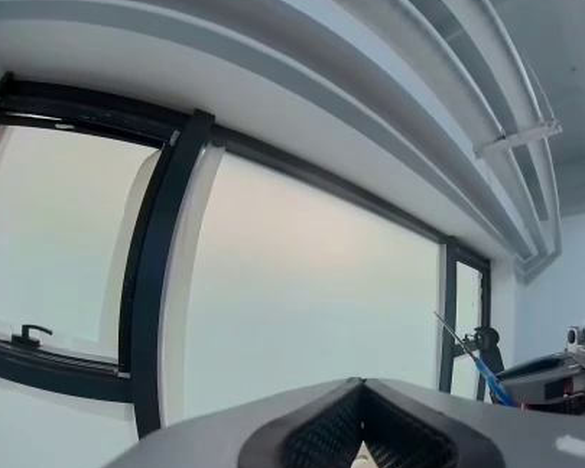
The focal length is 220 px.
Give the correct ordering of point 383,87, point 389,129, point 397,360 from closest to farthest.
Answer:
1. point 383,87
2. point 389,129
3. point 397,360

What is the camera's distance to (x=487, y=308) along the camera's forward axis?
57.70 inches

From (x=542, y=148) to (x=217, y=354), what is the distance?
5.536 ft

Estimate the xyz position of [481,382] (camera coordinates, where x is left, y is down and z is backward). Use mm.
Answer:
(-1703, 1366, -1215)

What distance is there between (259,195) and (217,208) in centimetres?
17.1

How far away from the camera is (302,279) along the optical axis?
0.893m

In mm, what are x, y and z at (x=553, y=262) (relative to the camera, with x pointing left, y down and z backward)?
(-3120, 183, -1434)

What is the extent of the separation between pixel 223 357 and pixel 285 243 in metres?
0.488

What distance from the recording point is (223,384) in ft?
2.213

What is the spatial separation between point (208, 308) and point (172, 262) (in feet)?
0.630

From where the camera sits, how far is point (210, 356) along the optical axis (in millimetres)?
691

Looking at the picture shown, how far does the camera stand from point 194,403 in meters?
0.621

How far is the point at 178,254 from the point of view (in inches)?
28.71

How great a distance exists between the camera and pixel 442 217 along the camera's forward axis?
3.617 feet

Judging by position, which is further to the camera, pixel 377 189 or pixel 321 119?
pixel 377 189

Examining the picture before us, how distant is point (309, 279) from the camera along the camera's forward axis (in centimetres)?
90.6

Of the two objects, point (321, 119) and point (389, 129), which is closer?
point (321, 119)

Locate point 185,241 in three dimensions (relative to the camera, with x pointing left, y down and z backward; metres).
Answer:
(0.364, 0.019, -0.753)

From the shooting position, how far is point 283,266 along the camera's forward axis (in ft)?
2.872

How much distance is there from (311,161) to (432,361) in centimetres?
146.6

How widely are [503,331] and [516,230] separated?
1000 millimetres

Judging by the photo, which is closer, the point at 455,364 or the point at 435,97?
the point at 435,97

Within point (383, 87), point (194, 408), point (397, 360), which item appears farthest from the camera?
point (397, 360)
